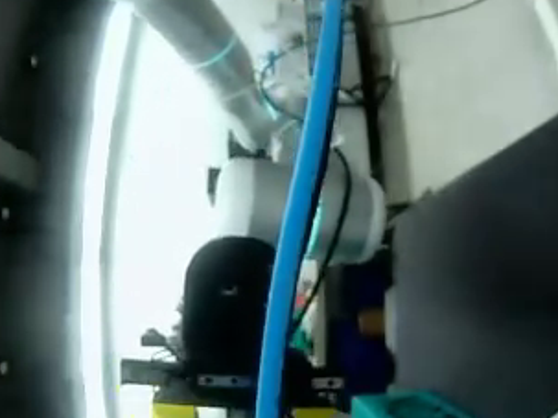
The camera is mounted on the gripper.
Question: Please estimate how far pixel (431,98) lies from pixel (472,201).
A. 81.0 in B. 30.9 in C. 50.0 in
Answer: A.

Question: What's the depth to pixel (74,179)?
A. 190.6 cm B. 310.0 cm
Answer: B.

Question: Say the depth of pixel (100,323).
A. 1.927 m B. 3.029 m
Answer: B.

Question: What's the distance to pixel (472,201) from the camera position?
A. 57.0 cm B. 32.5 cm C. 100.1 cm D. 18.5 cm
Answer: A.

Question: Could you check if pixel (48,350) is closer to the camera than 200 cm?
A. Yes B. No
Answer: B.

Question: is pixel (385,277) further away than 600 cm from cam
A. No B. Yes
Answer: A.

